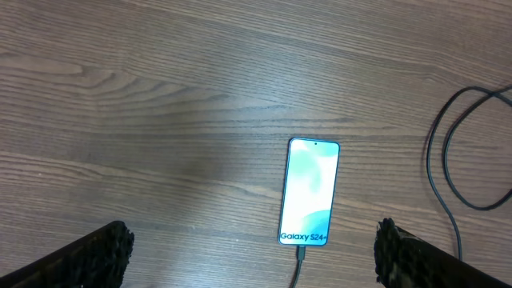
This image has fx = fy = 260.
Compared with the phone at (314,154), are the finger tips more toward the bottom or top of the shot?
bottom
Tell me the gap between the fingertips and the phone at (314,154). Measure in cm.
29.1 centimetres
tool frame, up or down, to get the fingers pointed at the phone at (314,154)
down
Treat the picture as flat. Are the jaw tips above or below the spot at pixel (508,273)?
above
